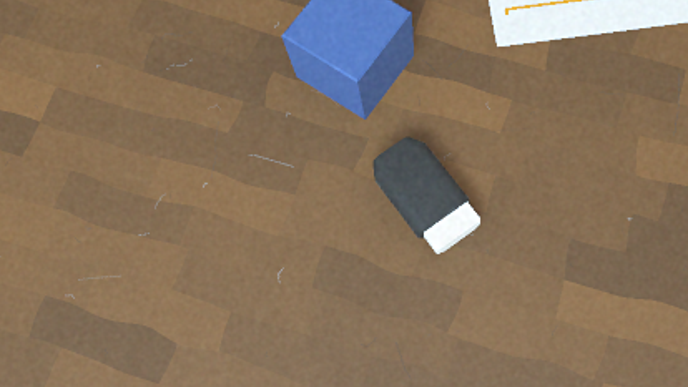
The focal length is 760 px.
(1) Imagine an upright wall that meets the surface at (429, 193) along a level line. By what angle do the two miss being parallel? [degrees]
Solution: 90 deg.
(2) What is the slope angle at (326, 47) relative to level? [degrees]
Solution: 1 deg.
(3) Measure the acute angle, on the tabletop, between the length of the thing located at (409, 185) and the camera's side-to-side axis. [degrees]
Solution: 56 deg.
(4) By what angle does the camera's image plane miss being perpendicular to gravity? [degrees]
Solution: 19 deg.
